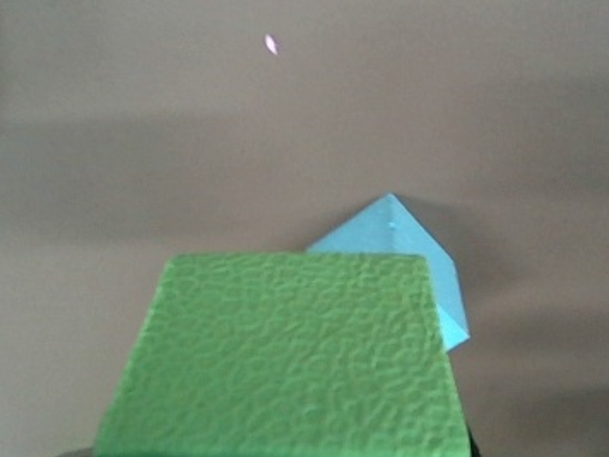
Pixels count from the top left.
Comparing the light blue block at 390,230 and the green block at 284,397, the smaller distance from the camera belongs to the green block.
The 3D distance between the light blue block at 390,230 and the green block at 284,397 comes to 8.2 inches.
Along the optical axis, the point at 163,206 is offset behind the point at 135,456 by 9.7 inches.
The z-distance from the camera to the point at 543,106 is 12.2 inches.
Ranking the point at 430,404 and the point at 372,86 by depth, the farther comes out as the point at 372,86.
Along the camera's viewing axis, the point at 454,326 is 12.1 inches out.
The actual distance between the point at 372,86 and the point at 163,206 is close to 5.0 inches.
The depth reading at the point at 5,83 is 12.7 inches.
